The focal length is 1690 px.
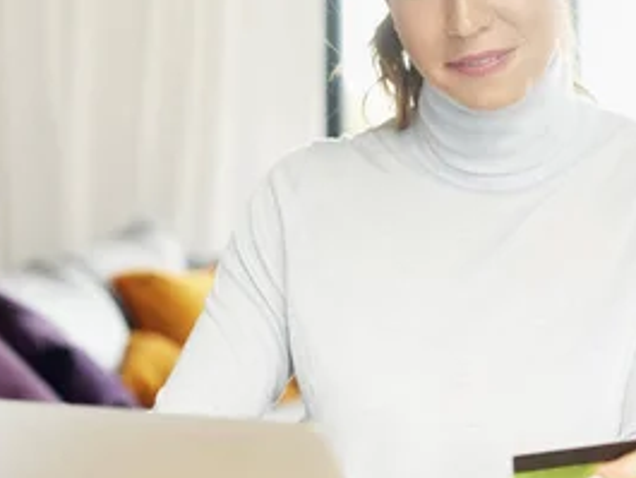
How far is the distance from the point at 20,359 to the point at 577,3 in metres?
3.40

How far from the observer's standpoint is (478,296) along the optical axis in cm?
159

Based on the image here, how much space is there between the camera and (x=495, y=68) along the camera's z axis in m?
1.57

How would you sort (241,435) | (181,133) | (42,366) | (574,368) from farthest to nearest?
(181,133)
(42,366)
(574,368)
(241,435)

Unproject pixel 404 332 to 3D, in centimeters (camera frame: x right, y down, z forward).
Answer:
(8, 9, 159)

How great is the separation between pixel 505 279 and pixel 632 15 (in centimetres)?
484

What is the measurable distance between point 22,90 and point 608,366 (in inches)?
186

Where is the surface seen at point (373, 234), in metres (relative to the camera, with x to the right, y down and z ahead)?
(0.05, 0.00, 1.65)

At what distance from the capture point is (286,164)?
1.71 meters

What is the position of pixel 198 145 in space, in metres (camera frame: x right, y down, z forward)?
(-0.42, -0.33, 5.95)

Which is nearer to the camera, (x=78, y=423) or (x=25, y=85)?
(x=78, y=423)

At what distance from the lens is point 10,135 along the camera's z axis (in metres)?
6.03

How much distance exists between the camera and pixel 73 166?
5.99 metres

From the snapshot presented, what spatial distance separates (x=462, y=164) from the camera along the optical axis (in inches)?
64.7

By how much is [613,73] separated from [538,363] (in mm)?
4737

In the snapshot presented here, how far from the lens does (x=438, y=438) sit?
155cm

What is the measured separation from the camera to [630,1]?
20.4ft

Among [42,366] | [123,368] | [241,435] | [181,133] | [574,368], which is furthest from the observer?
[181,133]

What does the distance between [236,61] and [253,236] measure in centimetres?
433

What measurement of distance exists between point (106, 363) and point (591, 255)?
261 cm

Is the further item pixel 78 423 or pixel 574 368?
pixel 574 368

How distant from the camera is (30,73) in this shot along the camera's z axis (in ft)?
19.9

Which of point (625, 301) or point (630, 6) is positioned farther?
point (630, 6)
